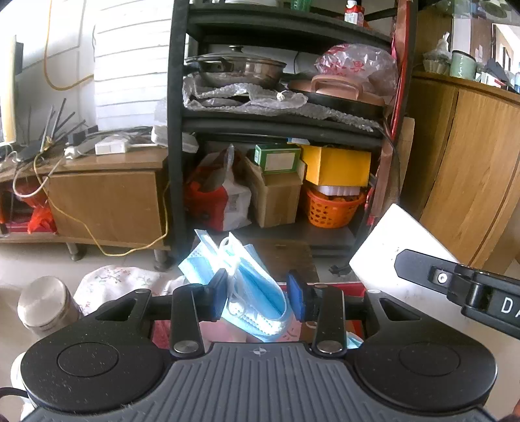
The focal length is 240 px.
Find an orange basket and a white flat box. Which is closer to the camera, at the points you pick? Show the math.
Orange basket: pixel (331, 208), depth ≈ 76.7 cm
White flat box: pixel (387, 256), depth ≈ 14.3 cm
Compare the depths: 14.3 < 76.7
Answer: white flat box
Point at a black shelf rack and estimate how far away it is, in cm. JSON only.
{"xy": [177, 130], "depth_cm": 50.3}
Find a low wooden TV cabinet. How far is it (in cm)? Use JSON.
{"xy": [104, 195], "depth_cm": 57.2}
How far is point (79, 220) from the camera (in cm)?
60.3
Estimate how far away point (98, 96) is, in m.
0.686
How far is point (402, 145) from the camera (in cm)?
55.9
